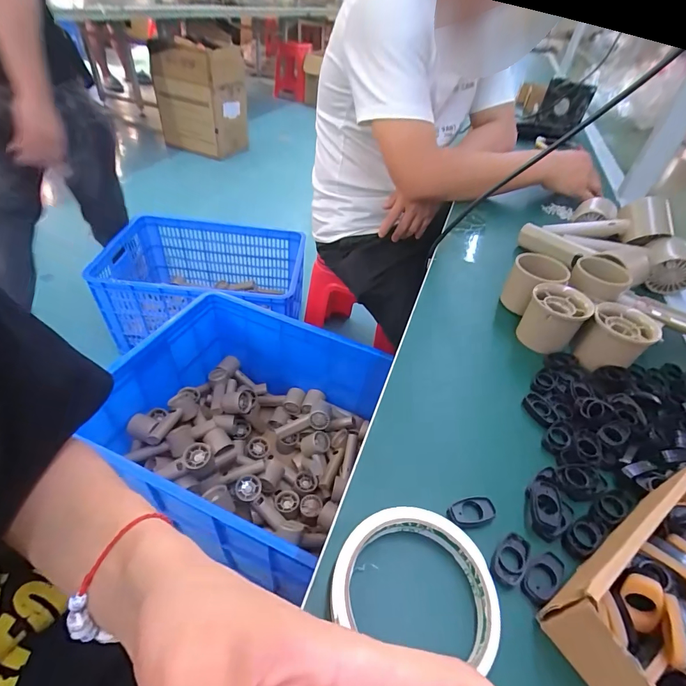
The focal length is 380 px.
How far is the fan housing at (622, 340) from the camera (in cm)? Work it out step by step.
Edge pixels: (578, 336), (662, 336)
Real span ≈ 8.3 cm
Apparent span = 662 − 578 = 84 px
Distance from the camera = focal length × real span / apparent span = 380 × 8.3 / 84 = 37.5 cm
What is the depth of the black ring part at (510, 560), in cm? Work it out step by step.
Edge pixels: (520, 536), (499, 584)
Real span ≈ 3.4 cm
Apparent span = √((520 − 499)² + (584 − 536)²) = 52 px
Distance from the camera = focal length × real span / apparent span = 380 × 3.4 / 52 = 24.8 cm
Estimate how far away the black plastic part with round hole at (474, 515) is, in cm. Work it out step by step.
Edge pixels: (447, 517), (495, 508)
Real span ≈ 3.3 cm
Apparent span = √((495 − 447)² + (517 − 508)²) = 49 px
Distance from the camera = focal length × real span / apparent span = 380 × 3.3 / 49 = 25.6 cm
